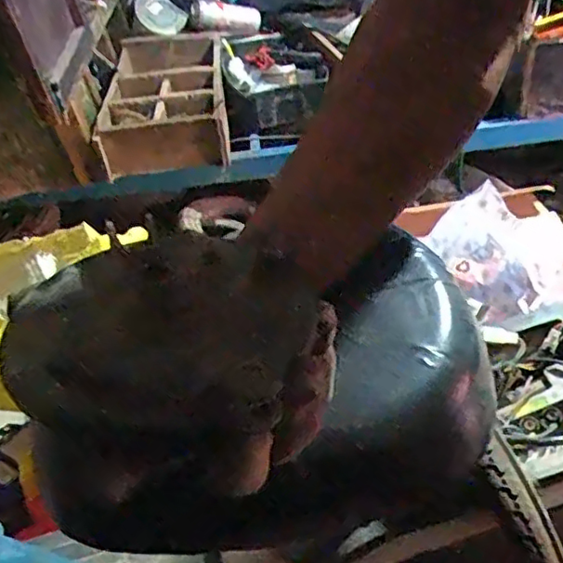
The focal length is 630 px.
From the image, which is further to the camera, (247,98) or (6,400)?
(247,98)

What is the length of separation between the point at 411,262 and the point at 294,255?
7.4cm

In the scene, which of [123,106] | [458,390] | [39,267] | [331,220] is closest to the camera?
[458,390]

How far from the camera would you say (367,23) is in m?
0.39

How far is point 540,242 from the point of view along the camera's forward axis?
1163 mm

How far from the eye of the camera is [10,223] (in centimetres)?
126.7

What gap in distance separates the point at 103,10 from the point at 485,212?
109.3cm

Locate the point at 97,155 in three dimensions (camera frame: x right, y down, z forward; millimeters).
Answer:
(-337, -230, 1153)

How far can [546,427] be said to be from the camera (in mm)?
508

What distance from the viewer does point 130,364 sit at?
1.111 feet

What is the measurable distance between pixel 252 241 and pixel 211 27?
4.448 feet

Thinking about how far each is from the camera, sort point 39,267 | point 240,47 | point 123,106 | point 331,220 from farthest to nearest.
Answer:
1. point 240,47
2. point 123,106
3. point 39,267
4. point 331,220

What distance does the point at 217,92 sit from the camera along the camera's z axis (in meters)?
1.29

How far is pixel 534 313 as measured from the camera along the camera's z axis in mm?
1116

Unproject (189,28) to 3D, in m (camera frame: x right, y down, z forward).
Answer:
(-0.225, -0.623, 1.555)

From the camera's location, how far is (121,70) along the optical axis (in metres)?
1.41

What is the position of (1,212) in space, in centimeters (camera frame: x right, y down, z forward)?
(-53.9, -13.3, 121.3)

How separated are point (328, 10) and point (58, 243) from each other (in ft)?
3.73

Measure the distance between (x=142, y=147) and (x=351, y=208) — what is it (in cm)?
86.5

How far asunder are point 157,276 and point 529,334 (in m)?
0.36

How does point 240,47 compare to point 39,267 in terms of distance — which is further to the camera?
point 240,47

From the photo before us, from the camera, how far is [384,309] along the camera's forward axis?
0.37 m

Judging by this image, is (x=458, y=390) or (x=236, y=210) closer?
(x=458, y=390)
